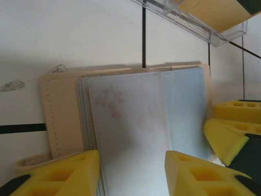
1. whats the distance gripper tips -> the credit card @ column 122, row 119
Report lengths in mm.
25 mm
